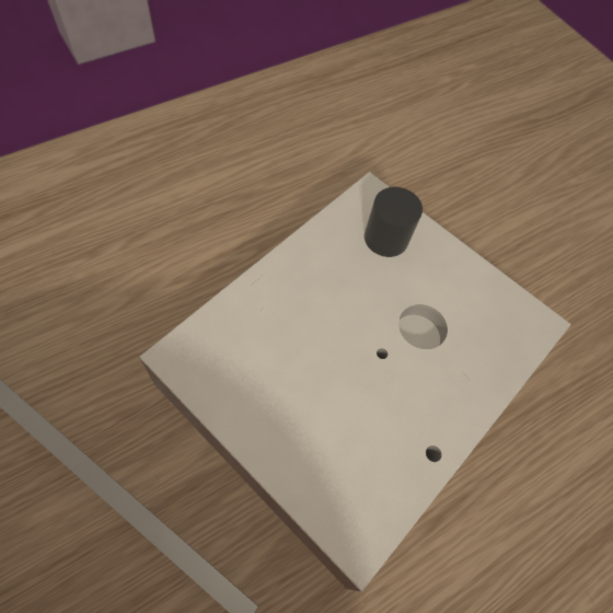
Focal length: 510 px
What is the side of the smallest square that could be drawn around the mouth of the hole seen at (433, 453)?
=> roughly 0.007 metres
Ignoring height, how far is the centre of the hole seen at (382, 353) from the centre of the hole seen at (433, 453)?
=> roughly 0.052 metres
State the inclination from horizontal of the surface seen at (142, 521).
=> roughly 0°
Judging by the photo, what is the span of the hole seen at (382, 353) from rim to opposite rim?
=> roughly 0.006 metres
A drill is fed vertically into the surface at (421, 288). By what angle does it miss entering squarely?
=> roughly 0°
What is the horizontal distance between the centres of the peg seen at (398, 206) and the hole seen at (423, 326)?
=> roughly 0.056 metres
